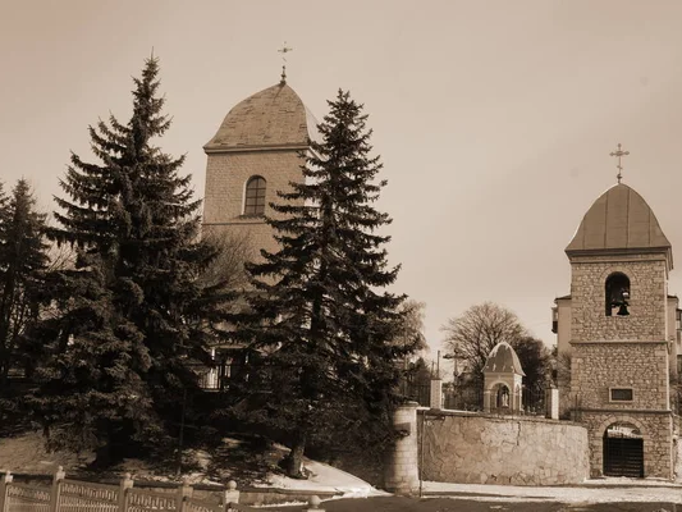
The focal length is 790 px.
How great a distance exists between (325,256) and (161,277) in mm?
4003

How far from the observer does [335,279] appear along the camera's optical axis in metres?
19.6

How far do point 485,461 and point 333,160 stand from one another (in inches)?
378

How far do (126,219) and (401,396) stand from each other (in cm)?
796

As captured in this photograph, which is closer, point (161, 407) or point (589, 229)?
point (161, 407)

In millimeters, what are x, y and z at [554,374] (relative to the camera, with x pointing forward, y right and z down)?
(59786, 16219, 8985)

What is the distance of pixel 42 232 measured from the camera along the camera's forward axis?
19860 millimetres

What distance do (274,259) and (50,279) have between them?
18.1 ft

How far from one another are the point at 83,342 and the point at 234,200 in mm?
16615

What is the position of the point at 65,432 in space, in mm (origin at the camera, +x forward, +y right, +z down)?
(17225, -6033, 3858)

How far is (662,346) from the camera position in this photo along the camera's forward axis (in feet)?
93.2

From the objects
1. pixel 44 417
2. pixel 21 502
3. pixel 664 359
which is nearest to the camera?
pixel 21 502

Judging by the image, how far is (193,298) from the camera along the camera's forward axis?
1949cm

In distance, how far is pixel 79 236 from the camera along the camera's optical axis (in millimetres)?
19255

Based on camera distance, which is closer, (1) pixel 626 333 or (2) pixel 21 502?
(2) pixel 21 502

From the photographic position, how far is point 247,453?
19085 millimetres

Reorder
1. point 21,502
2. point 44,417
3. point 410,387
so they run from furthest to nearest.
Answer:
point 410,387 > point 44,417 > point 21,502

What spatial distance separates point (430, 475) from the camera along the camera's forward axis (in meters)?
22.0

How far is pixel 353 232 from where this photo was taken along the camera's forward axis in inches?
779

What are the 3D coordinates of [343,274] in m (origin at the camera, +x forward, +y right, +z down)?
(19.45, 0.06, 0.46)

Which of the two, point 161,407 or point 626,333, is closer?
point 161,407

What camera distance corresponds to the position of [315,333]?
743 inches

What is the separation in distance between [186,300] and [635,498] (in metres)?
12.4
